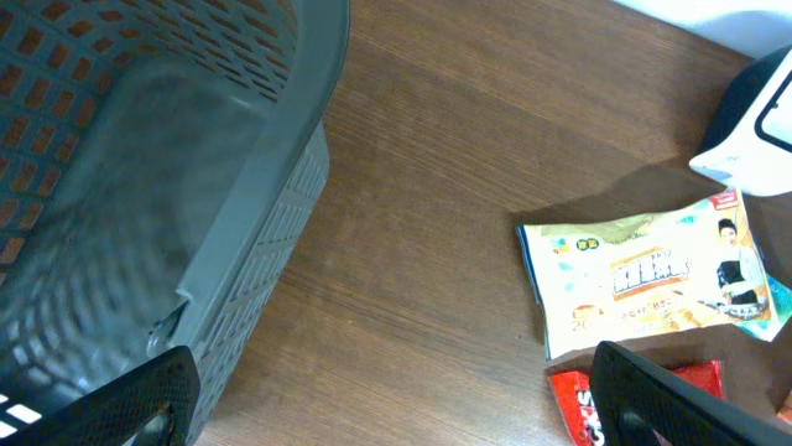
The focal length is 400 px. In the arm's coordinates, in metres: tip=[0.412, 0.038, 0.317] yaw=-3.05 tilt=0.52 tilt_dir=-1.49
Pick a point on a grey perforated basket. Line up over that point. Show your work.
Grey perforated basket: at (166, 92)
Where the gripper would land: (395, 276)
Offset right in the picture ≈ -0.233 m
Offset up in the picture ≈ 0.184 m
Picture right, in the arm's axes = (cos(yaw), sin(yaw)) = (cos(-3.05), sin(-3.05)) = (-0.996, -0.091)
Picture up, in the arm's axes = (-sin(yaw), cos(yaw)) = (0.091, -0.996)
Move = offset right × picture right + offset up × picture up = -0.233 × (-0.996, -0.091) + 0.184 × (0.091, -0.996) = (0.249, -0.162) m
Target = tip + move = (0.412, 0.038) + (0.249, -0.162) = (0.661, -0.124) m
Length of the move = √(0.249² + (-0.162)²) = 0.297 m
Lined up already (within 0.02 m)? 0.297 ≥ 0.02, so no
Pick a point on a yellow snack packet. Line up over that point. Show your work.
Yellow snack packet: at (647, 274)
Where the gripper would land: (395, 276)
Offset right in the picture ≈ 0.244 m
Offset up in the picture ≈ 0.005 m
Picture right, in the arm's axes = (cos(yaw), sin(yaw)) = (cos(-3.05), sin(-3.05)) = (-0.996, -0.091)
Picture up, in the arm's axes = (-sin(yaw), cos(yaw)) = (0.091, -0.996)
Move = offset right × picture right + offset up × picture up = 0.244 × (-0.996, -0.091) + 0.005 × (0.091, -0.996) = (-0.243, -0.027) m
Target = tip + move = (0.412, 0.038) + (-0.243, -0.027) = (0.169, 0.011) m
Length of the move = √((-0.243)² + (-0.027)²) = 0.244 m
Lined up already (within 0.02 m)? 0.244 ≥ 0.02, so no
